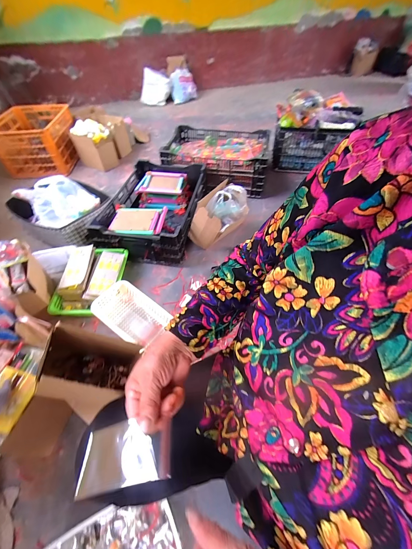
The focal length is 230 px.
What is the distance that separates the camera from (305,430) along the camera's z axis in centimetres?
19.2

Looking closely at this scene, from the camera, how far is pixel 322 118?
1381 millimetres

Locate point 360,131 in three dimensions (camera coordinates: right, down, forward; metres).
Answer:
(0.126, -0.117, 0.191)

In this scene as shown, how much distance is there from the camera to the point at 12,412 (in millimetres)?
507

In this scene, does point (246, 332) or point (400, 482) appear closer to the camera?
point (400, 482)

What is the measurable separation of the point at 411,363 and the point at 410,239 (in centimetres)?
6.9

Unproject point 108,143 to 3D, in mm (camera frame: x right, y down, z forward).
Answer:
(-687, -919, 1645)

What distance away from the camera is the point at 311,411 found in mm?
190

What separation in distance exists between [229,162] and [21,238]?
123.8 centimetres

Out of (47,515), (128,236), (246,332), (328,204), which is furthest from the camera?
(128,236)

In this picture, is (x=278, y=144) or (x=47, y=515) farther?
(x=278, y=144)

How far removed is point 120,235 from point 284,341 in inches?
37.10

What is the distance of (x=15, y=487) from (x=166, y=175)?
1370 mm

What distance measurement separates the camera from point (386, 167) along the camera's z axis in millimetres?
170

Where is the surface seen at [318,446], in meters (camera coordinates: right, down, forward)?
(0.086, 0.131, 0.178)

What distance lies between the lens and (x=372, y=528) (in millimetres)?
150

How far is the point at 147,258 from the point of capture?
109.4 cm

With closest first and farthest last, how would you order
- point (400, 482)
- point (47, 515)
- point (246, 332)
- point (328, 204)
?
point (400, 482) → point (328, 204) → point (246, 332) → point (47, 515)

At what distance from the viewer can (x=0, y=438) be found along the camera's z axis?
0.505 meters

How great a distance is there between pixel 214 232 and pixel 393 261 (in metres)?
0.911

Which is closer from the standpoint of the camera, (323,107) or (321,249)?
(321,249)

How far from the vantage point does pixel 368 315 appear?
162mm

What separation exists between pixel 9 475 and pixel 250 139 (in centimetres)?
181.6
